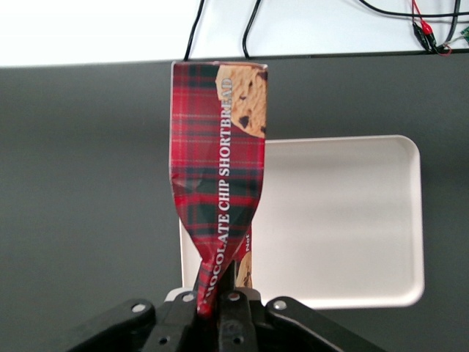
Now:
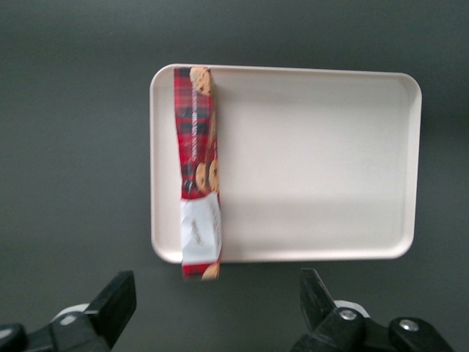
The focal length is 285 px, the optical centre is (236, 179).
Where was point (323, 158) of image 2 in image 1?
[332, 213]
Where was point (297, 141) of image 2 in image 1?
[307, 200]
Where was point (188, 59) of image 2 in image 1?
hidden
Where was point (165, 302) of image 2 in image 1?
hidden
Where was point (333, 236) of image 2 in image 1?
[346, 282]
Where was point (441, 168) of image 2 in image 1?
[446, 216]
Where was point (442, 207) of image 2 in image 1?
[451, 252]
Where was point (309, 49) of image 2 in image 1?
[313, 121]
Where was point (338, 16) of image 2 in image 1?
[337, 92]
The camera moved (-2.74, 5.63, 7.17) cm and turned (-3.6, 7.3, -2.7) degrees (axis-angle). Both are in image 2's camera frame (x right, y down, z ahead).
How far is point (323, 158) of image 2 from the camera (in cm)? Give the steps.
Match in image 1: (332, 213)
Lens distortion: small
Corrected for the turn = (332, 213) rotated by (3.6, -7.3, 2.7) degrees = (291, 198)
Disparity in y = 198 − 158 = 40 px
Pixels from centre = 198 − 179 = 19 px
Depth = (focal length × move down − pixels from centre × move ahead) / disparity = (285 × 5.63 − 19 × 7.17) / 40 = (1604.55 − 136.23) / 40 = 1468.32 / 40 = 36.7 cm
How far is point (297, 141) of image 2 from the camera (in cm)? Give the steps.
Match in image 1: (307, 200)
Lens distortion: small
Corrected for the turn = (307, 200) rotated by (3.6, -7.3, 2.7) degrees = (269, 184)
Disparity in y = 184 − 141 = 43 px
Pixels from centre = 184 − 179 = 5 px
Depth = (focal length × move down − pixels from centre × move ahead) / disparity = (285 × 5.63 − 5 × 7.17) / 43 = (1604.55 − 35.85) / 43 = 1568.7 / 43 = 36.5 cm
